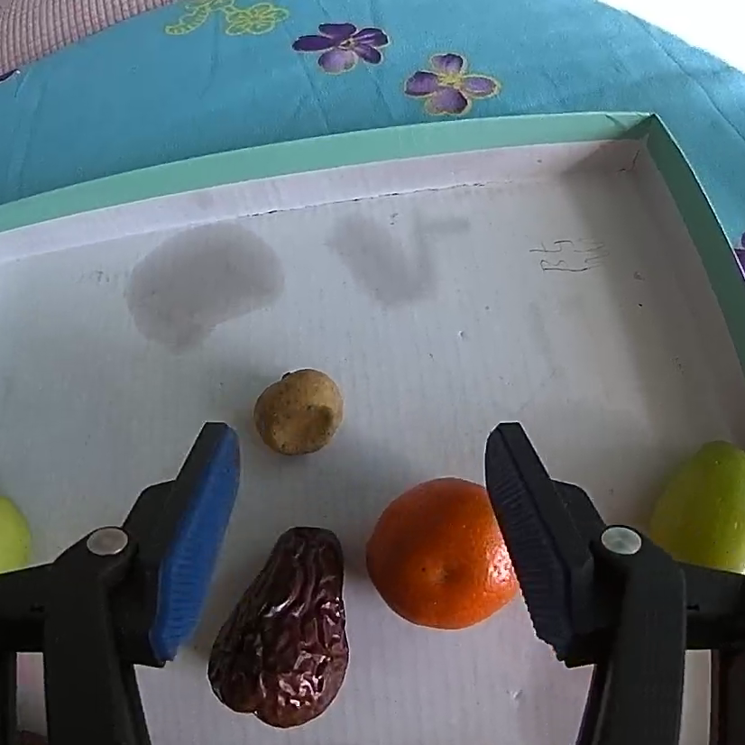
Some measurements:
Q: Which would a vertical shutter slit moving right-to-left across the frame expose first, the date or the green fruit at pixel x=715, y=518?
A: The green fruit
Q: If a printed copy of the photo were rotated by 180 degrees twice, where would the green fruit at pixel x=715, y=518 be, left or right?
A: Right
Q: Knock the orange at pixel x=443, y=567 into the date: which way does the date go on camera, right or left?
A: Left
